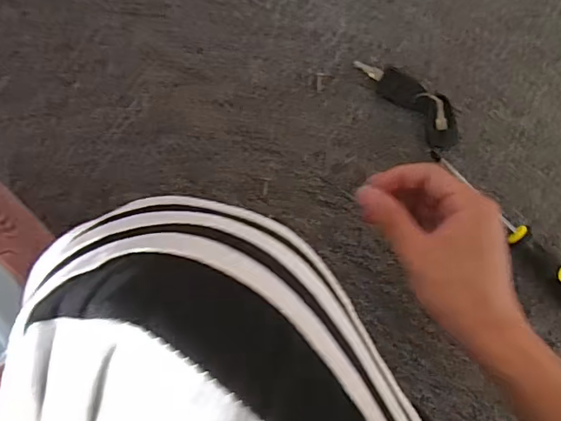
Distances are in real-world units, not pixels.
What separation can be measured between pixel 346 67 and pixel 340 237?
136 millimetres

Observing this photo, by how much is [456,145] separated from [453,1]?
0.397 ft

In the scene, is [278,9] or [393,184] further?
[278,9]

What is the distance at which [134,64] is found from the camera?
0.392 meters

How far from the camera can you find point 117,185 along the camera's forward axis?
383 mm

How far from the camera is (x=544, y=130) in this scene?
406mm

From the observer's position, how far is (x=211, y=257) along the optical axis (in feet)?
0.559

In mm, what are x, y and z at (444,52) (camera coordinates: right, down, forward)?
(137, -131, 407)

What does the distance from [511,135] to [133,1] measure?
0.319 metres

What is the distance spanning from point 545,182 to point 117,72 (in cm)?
35.4

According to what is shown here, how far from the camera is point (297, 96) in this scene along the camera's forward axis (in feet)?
1.307

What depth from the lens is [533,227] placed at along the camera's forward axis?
40.2 cm

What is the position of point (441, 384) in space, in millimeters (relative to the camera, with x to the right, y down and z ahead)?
(131, 141, 389)

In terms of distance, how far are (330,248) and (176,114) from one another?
15.7 centimetres

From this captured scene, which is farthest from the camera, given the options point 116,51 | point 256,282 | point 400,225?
point 116,51

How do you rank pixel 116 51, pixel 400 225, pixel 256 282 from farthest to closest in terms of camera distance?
pixel 116 51, pixel 400 225, pixel 256 282

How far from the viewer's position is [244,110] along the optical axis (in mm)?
395

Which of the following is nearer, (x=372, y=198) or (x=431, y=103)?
(x=372, y=198)

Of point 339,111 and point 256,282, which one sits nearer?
point 256,282

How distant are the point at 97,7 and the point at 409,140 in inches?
10.15

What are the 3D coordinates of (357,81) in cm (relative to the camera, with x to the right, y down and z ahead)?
(6.3, -10.4, 40.0)

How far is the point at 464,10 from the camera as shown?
0.409 meters

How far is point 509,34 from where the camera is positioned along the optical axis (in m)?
0.409
